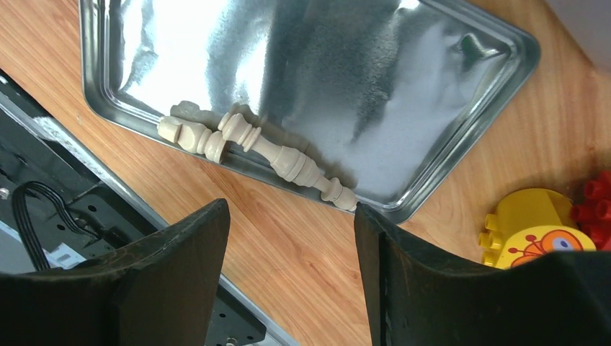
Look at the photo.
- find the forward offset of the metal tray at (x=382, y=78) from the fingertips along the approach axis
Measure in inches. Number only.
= 2.0
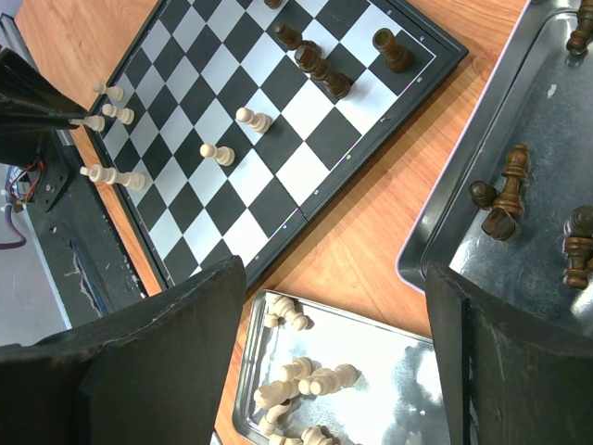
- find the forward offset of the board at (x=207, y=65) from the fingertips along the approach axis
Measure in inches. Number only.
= 10.4
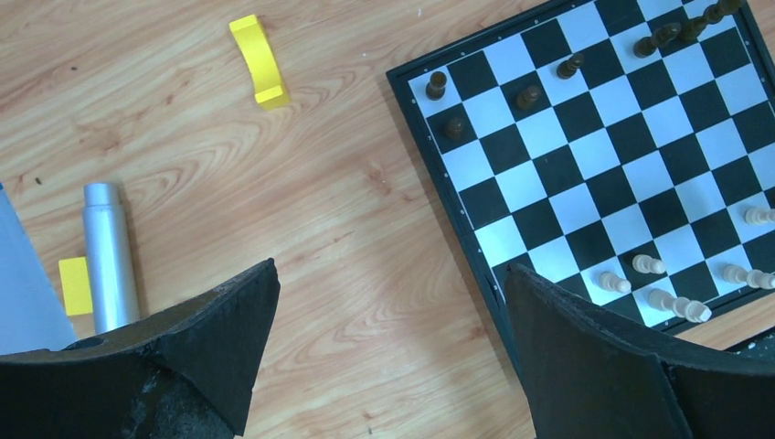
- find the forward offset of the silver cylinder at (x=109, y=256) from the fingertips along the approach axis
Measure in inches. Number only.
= 4.3
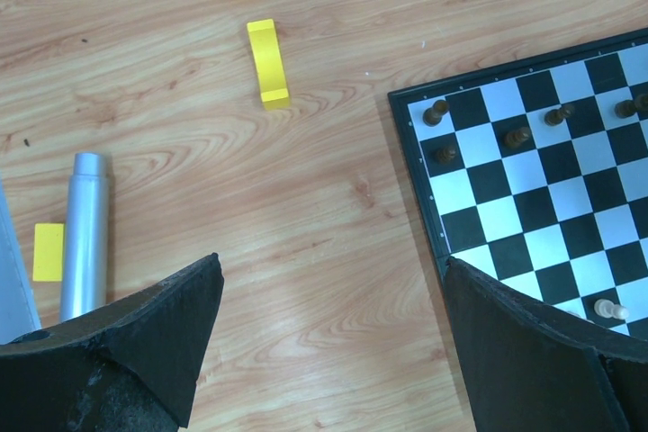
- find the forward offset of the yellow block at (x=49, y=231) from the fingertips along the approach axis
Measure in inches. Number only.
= 4.7
